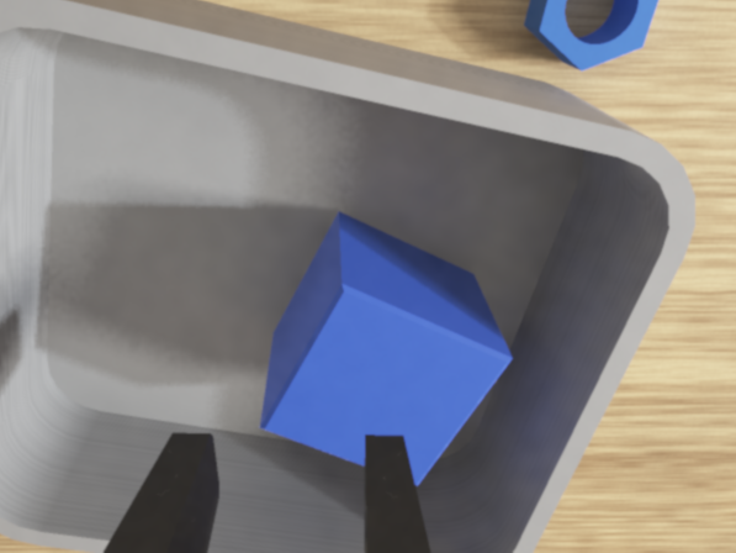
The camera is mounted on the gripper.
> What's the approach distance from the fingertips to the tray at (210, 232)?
49 millimetres.
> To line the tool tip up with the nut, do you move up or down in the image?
Up.
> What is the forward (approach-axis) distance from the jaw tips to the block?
17 millimetres.
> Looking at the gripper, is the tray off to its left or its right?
Left.
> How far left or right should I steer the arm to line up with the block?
Right: 14 millimetres.
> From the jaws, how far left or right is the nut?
Right: 57 millimetres.
